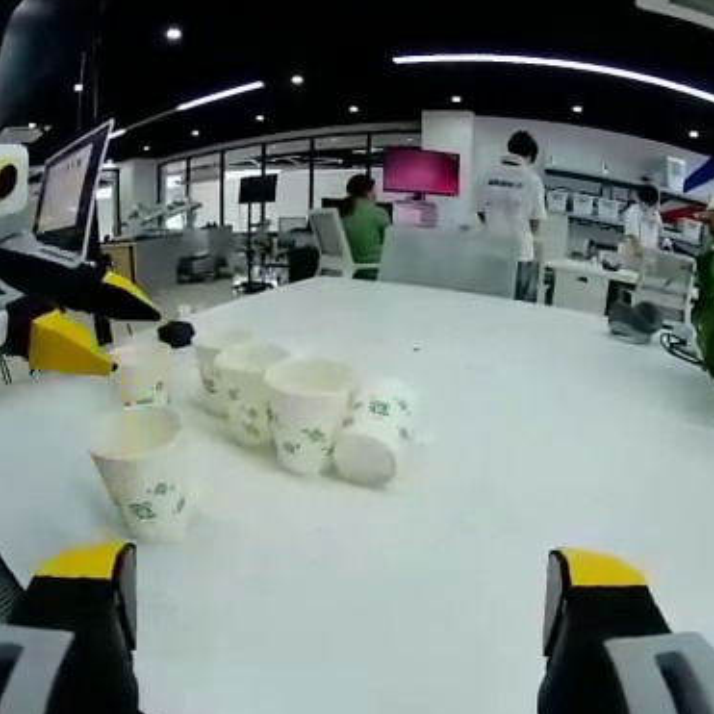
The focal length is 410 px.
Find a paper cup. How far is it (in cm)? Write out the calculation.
Position in the image: (241, 366)
Edge pixels: (234, 438), (255, 342)
Apparent size = sqrt((255 - 234)^2 + (438 - 342)^2) = 98 px
True size ≈ 9.9 cm
Depth = focal length * true size / apparent size = 410 * 9.9 / 98 = 41.4 cm
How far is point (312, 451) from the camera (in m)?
0.336
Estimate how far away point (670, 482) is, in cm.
30.0
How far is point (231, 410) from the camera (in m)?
0.381
